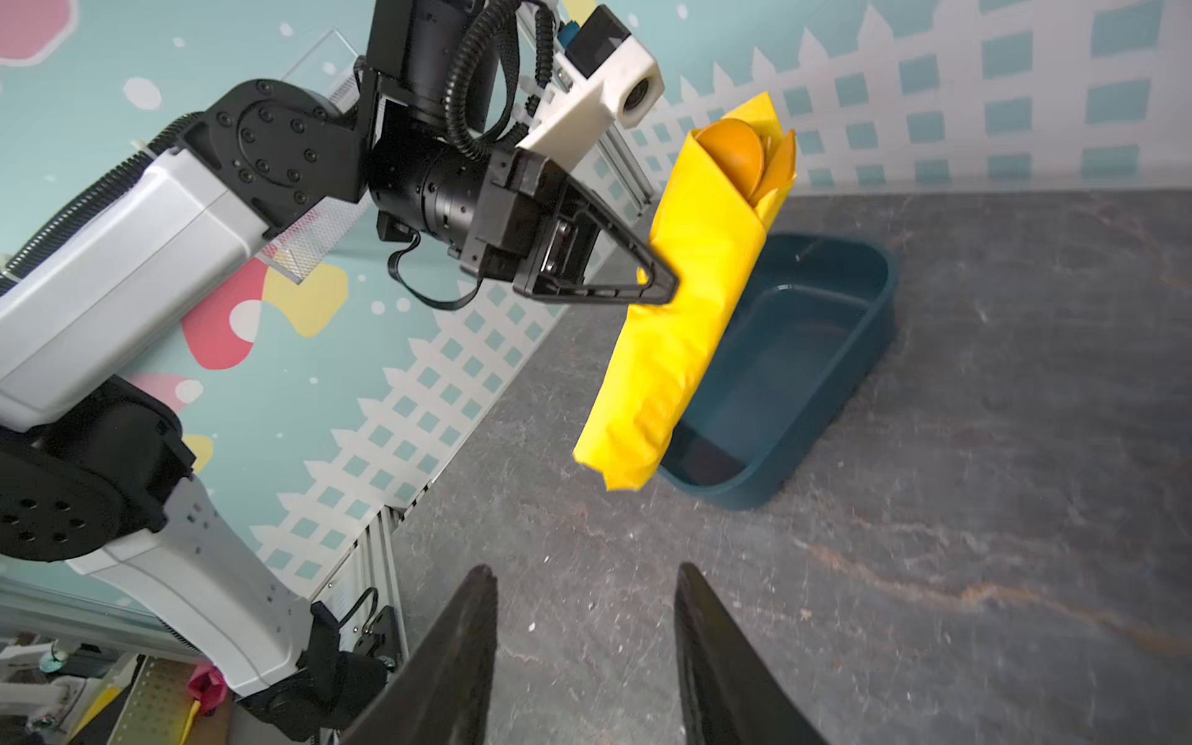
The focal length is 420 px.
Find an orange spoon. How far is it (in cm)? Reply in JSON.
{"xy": [730, 141], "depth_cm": 20.9}
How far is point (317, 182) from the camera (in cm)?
23.3
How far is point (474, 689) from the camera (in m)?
0.08
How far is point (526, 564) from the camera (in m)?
0.46
